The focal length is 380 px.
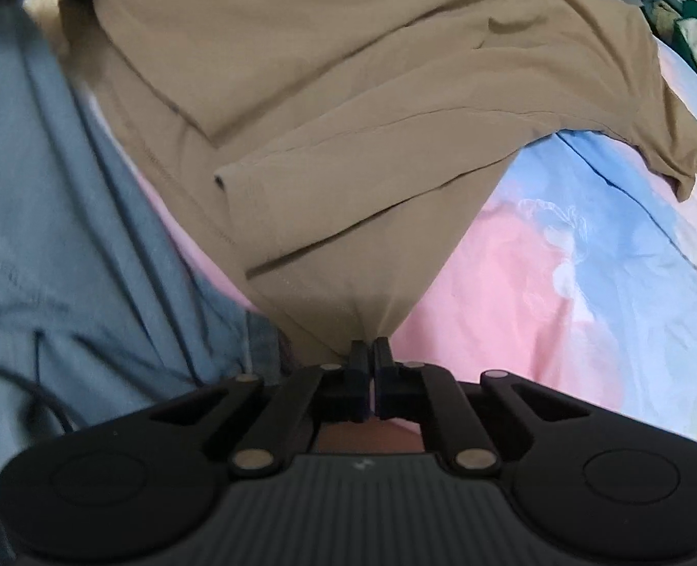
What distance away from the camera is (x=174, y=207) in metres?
0.207

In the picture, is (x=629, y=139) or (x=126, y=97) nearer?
(x=126, y=97)

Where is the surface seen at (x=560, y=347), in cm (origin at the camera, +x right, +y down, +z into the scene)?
(14.7, 4.7, 23.5)

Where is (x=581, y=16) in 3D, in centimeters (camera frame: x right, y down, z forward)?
(28.1, -32.2, 31.4)

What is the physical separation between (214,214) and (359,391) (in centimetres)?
15.3

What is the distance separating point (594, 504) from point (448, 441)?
2.8 cm

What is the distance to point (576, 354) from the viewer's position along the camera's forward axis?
9.45 inches

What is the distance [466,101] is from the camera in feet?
0.801

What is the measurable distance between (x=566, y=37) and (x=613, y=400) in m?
0.368

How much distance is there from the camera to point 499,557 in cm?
3.8

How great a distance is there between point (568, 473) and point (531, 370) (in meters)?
0.199

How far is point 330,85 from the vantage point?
23.5 cm

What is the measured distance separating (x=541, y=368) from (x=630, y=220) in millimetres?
177

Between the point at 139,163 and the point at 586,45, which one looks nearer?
the point at 139,163

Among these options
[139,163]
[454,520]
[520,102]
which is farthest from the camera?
[520,102]

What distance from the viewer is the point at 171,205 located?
20.6cm

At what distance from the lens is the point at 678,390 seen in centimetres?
25.6

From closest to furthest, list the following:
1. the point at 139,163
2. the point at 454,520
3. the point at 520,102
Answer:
the point at 454,520
the point at 139,163
the point at 520,102

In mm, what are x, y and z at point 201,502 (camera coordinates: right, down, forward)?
(-22, 33, 48)

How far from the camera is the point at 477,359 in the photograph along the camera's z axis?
0.221 metres

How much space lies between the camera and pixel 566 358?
236mm

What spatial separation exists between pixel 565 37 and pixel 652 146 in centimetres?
15.5
